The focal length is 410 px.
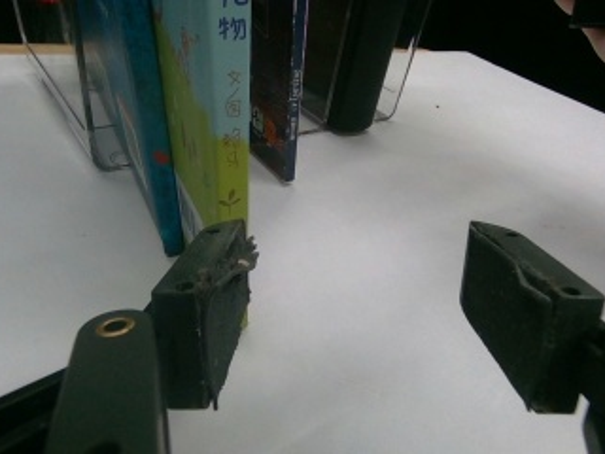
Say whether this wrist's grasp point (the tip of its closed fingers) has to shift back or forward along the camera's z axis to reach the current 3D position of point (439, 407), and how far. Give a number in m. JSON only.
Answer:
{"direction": "forward", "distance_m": 0.036}

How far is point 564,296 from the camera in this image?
0.219 feet

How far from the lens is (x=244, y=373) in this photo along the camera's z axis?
0.146 meters

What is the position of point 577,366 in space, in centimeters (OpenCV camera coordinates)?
(4.8, 2.4, 6.9)

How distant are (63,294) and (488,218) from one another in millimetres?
235

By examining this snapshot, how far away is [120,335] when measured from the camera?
0.205 ft

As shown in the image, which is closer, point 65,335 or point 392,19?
point 65,335

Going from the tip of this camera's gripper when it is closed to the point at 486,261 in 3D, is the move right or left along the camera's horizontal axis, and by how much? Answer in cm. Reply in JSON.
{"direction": "right", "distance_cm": 2.7}

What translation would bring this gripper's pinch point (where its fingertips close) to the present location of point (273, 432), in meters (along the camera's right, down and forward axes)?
(-0.023, 0.058, 0.019)

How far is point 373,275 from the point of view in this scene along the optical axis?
198mm

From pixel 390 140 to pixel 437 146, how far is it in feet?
0.137

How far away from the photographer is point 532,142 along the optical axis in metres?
0.378

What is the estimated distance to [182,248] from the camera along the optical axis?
0.598 ft

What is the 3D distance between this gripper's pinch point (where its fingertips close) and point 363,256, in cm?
9.6

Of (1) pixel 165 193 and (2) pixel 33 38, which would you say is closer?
(1) pixel 165 193

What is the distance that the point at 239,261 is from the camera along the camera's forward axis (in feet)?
0.285

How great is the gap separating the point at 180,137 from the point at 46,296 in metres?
0.083

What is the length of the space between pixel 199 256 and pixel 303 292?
0.350 ft

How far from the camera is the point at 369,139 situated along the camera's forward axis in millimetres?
315

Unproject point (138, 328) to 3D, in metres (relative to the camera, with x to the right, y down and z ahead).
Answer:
(-0.025, 0.016, 0.064)

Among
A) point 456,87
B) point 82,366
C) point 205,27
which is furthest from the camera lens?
point 456,87

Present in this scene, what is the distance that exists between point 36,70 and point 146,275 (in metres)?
0.206

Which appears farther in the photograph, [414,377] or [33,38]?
[33,38]

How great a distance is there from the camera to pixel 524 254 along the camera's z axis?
8.2cm

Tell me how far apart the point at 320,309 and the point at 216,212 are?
0.255ft

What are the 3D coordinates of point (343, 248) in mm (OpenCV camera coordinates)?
(21, 11, 209)

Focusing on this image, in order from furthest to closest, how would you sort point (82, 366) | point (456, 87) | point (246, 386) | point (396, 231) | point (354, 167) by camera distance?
point (456, 87) → point (354, 167) → point (396, 231) → point (246, 386) → point (82, 366)
